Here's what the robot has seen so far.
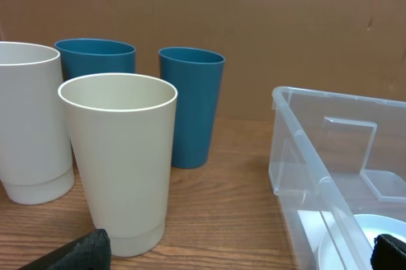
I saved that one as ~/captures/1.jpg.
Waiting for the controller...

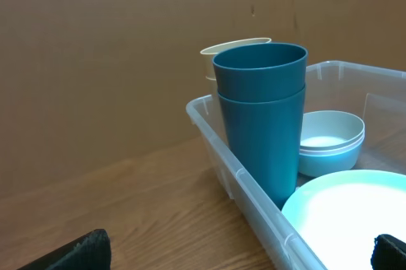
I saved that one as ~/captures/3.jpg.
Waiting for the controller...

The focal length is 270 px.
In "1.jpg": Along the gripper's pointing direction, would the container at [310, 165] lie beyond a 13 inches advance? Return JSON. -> {"value": false}
